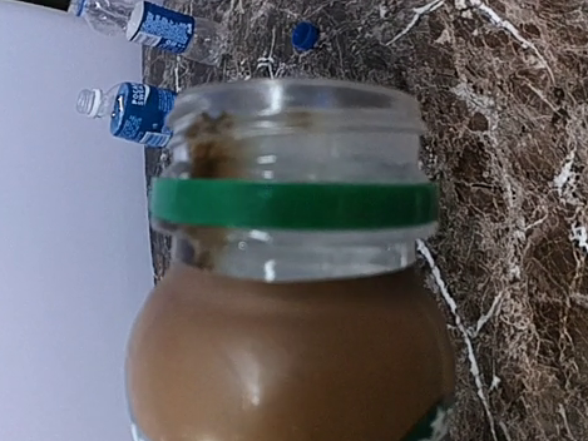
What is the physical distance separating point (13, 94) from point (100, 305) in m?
0.431

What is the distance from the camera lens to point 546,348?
24.9 cm

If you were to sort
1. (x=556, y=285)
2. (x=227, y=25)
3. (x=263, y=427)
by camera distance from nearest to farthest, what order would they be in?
(x=263, y=427), (x=556, y=285), (x=227, y=25)

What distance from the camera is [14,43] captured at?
0.694 m

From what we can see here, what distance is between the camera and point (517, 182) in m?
0.277

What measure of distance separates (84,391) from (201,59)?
1.747ft

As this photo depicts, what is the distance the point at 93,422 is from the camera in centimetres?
56.7

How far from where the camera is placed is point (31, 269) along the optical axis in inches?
23.38

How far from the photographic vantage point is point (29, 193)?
632 millimetres

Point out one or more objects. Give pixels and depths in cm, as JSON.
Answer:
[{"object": "blue cap", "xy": [306, 35], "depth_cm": 44.5}, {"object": "brownish bottle", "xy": [291, 356], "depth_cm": 5.0}]

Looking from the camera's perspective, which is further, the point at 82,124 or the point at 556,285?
the point at 82,124

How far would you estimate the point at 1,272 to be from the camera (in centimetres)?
55.9

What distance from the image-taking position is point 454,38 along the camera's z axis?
31.9 centimetres

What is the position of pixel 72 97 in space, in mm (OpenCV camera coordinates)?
(-436, -248, 750)

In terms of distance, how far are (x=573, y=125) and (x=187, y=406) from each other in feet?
0.971

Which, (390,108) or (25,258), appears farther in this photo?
(25,258)

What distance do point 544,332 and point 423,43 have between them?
253 mm

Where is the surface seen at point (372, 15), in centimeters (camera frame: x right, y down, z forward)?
(7.9, -20.1, 38.5)
